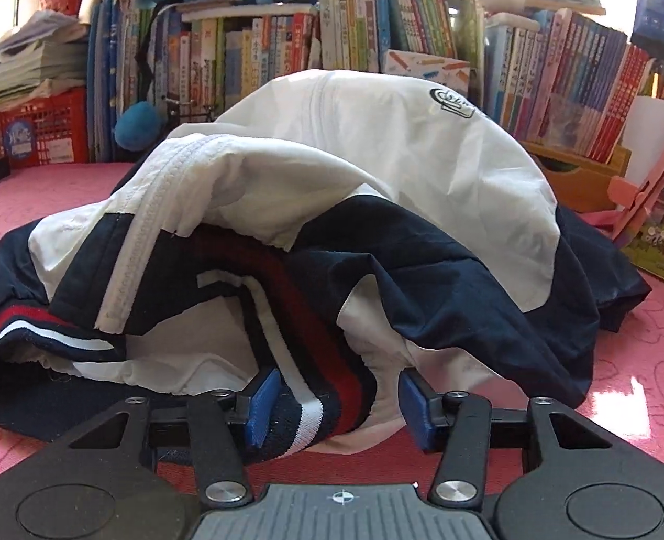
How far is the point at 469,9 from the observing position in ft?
1.550

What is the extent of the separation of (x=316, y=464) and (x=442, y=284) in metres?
0.099

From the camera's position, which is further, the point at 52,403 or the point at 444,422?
the point at 52,403

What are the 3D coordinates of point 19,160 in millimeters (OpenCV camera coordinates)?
(-593, -212, 553)

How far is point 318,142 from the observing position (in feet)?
0.951

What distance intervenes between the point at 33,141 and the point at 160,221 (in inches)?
24.61

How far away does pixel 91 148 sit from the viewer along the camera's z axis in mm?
545

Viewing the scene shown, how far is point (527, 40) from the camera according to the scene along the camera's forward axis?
1.436 feet

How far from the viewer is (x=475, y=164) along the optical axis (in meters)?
0.231

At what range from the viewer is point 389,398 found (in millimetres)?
170

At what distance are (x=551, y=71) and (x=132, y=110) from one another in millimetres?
622

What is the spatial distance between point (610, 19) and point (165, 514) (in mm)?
757

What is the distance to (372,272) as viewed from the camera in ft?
0.557

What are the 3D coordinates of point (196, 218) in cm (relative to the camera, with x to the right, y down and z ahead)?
(-6.5, -2.5, 18.1)

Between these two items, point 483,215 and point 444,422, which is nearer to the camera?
point 444,422

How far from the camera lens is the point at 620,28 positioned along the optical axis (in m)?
0.422

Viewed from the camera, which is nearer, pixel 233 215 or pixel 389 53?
pixel 233 215
